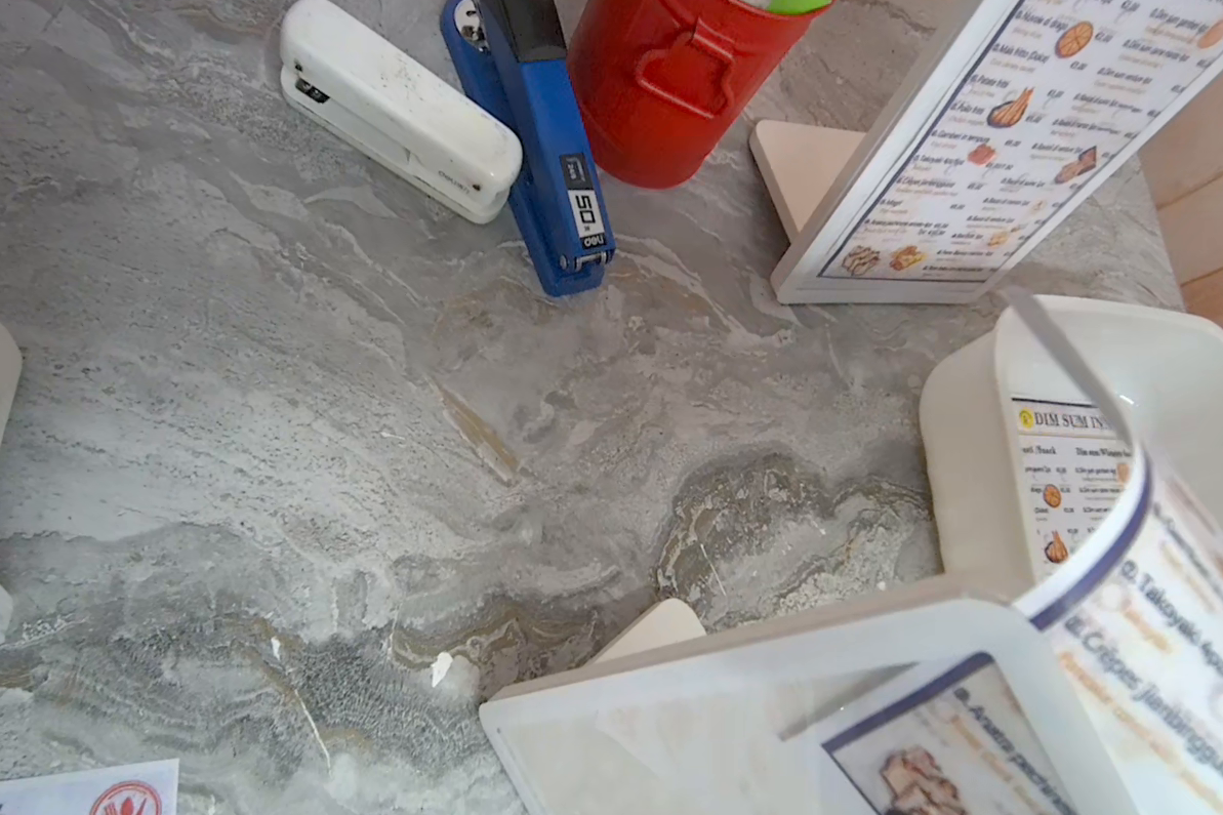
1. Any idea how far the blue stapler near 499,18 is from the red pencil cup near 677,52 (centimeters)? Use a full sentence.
The blue stapler near 499,18 and the red pencil cup near 677,52 are 8.0 centimeters apart.
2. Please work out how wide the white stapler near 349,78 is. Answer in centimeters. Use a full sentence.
The white stapler near 349,78 measures 4.3 centimeters across.
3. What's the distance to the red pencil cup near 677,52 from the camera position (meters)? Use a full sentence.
The z-distance from the camera to the red pencil cup near 677,52 is 0.285 meters.
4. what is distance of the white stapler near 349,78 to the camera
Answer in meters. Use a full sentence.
Looking through the camera, the white stapler near 349,78 is about 0.276 meters away.
